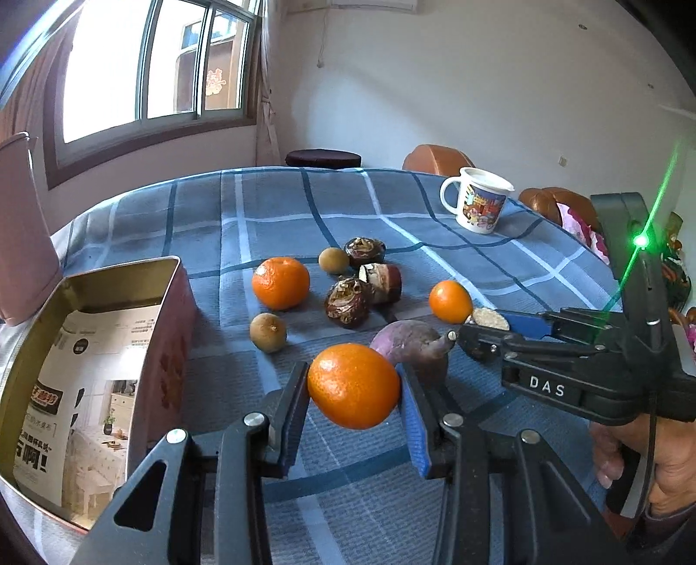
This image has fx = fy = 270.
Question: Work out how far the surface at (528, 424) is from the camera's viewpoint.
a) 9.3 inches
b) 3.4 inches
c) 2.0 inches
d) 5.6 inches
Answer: d

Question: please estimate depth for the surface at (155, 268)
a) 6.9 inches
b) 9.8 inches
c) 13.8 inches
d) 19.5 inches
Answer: a

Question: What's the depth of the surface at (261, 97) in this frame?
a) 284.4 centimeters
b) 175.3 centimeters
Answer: b

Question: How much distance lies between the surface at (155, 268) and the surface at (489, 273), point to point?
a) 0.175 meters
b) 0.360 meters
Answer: b

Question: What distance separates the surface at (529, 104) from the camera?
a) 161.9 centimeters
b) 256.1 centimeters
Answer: a

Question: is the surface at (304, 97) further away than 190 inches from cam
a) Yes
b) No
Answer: b

